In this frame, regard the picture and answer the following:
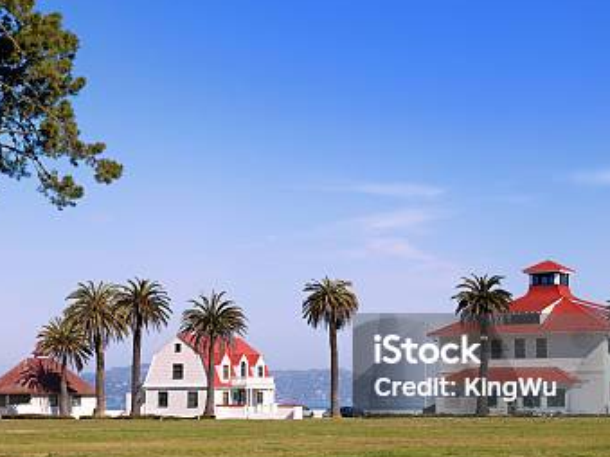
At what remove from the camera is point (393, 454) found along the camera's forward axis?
1674 inches

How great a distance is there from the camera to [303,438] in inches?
2407

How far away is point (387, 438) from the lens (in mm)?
59636

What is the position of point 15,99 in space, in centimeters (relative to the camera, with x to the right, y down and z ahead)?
(-1293, -574, 5426)

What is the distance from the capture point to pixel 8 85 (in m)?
54.0

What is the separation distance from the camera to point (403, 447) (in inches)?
1919

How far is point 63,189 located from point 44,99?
4.12 meters

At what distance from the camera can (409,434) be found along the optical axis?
65290mm

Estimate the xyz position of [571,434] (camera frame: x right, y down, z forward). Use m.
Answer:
(13.62, 10.55, 63.23)

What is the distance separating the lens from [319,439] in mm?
58684

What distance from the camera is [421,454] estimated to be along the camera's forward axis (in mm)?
42336

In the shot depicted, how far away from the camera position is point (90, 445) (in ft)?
172

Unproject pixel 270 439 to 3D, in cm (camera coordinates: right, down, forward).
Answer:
(-166, 1023, 5912)

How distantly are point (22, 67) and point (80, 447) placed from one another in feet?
55.2

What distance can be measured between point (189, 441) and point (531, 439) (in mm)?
15610

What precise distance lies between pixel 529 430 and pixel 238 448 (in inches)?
1047

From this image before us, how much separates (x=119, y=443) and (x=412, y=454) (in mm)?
17351
